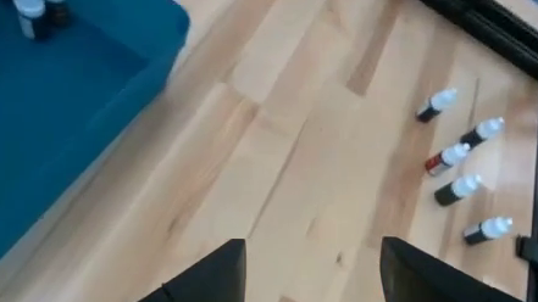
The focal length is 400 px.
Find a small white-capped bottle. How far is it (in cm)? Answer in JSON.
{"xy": [493, 228], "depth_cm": 36.2}
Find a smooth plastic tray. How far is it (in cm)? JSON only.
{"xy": [11, 106], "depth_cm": 28.6}
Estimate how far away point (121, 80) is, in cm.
32.5
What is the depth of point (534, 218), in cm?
43.9
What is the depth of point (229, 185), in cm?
32.3
